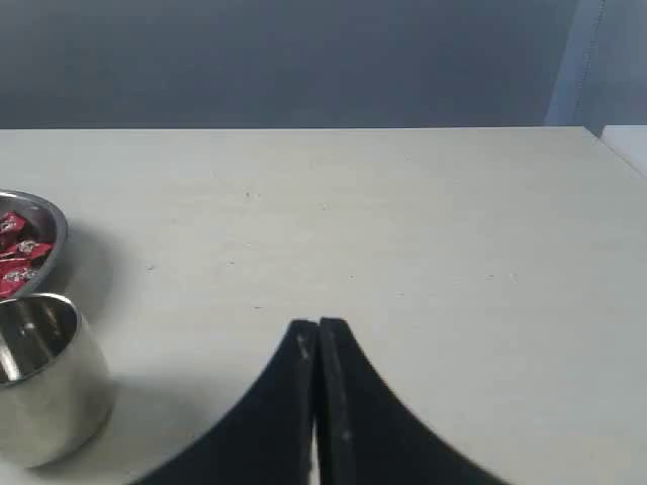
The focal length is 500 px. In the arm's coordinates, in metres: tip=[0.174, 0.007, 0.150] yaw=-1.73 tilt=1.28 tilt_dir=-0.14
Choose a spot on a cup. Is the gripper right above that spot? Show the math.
Cup: pixel (45, 389)
Where the gripper would land: below the picture
Error right in the picture ≈ -0.139 m
Error up in the picture ≈ 0.071 m
Picture right, in the arm's axes = (cos(yaw), sin(yaw)) = (cos(-1.73), sin(-1.73)) = (-0.159, -0.987)
Picture up, in the arm's axes = (-sin(yaw), cos(yaw)) = (0.987, -0.159)
Move = error right × picture right + error up × picture up = -0.139 × (-0.159, -0.987) + 0.071 × (0.987, -0.159) = (0.092, 0.126) m
Target = tip + move = (0.174, 0.007) + (0.092, 0.126) = (0.266, 0.133) m
Length of the move = √(0.092² + 0.126²) = 0.156 m
Lined up (within 0.02 m)? 0.156 ≥ 0.02, so no
